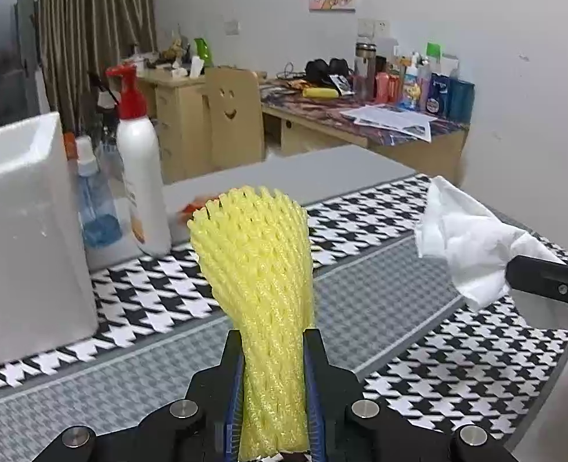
How far does the spot at column 170, row 38 lie from the point of view of this shot? A rough figure will do. Tell me briefly. Answer: Depth: 10 feet.
How far does the spot at column 288, row 7 lie from the point of view of this shot? A rough figure will do. Tell me briefly. Answer: Depth: 5 feet.
How far does the spot at column 391, row 34 lie from the point of view of this shot? A rough figure will do. Tell me briefly. Answer: Depth: 4 feet.
How far does the spot at column 93, row 339 lie from the point of view of this shot? A rough figure will do. Tell me briefly. Answer: Depth: 1 foot.
How far does the spot at column 104, row 167 lie from the point of view of this shot? A rough figure will do. Tell me briefly. Answer: Depth: 8 feet.
